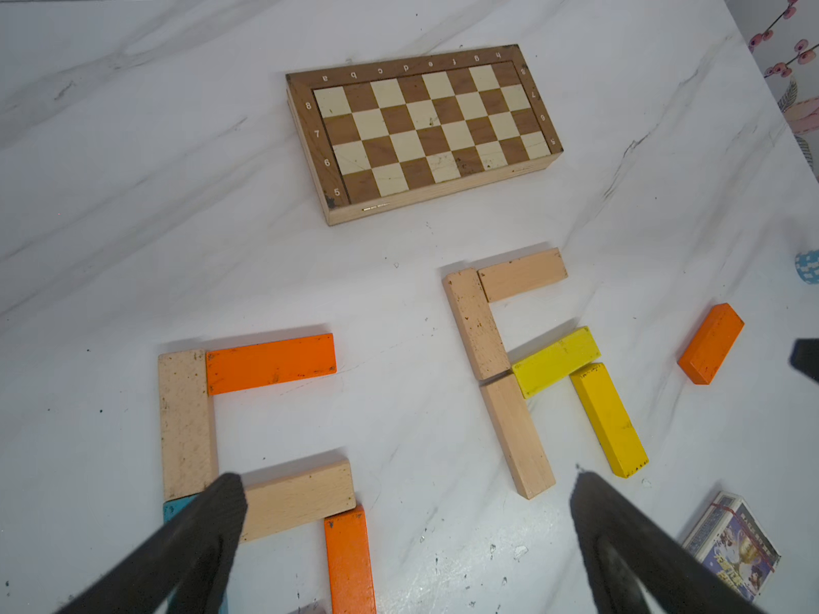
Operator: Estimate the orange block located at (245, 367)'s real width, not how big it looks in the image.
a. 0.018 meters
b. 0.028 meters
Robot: b
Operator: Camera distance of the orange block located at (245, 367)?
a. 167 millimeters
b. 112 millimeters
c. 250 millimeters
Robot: c
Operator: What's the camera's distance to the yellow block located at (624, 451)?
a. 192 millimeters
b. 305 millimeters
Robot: b
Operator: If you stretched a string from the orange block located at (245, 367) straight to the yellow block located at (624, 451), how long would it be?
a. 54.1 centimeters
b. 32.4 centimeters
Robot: b
